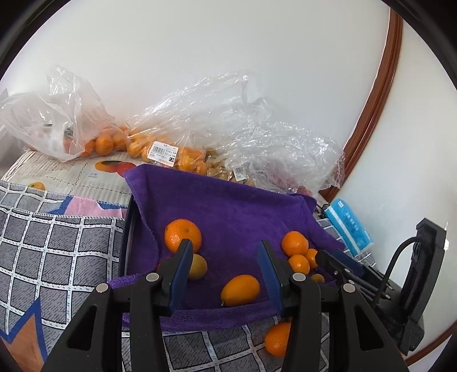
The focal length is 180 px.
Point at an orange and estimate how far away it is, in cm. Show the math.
Position in the image: (181, 229)
Endpoints: (164, 235), (201, 235)
Size in pixels = 201 − 164 = 37 px
Real size ≈ 3.9 cm
Distance from the camera = focal length × real size / size in pixels = 180 × 3.9 / 37 = 19.0 cm
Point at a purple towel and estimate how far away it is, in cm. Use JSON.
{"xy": [234, 216], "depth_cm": 27.9}
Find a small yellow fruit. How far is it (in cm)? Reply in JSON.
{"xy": [199, 267], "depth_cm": 16.0}
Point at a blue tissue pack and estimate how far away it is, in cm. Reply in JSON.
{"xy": [340, 213], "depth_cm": 38.4}
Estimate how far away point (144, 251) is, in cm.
16.0
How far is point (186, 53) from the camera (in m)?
0.27
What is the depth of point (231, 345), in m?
0.12
